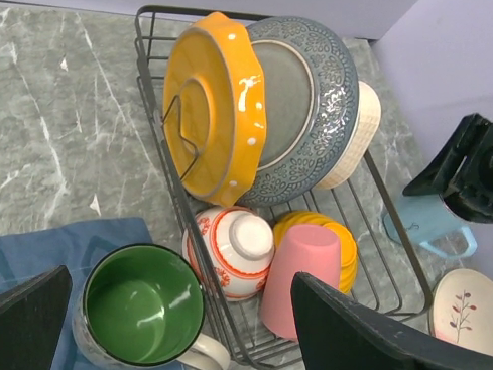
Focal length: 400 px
Operator: Based on this wrist cam shot, is the pink cup left of where the TCP is now?
Options: No | Yes
Robot: No
Operator: Looking down the gripper's axis, how far ahead of the tips is the pink cup?
Options: 8.7 in | 5.7 in | 3.7 in
Robot: 5.7 in
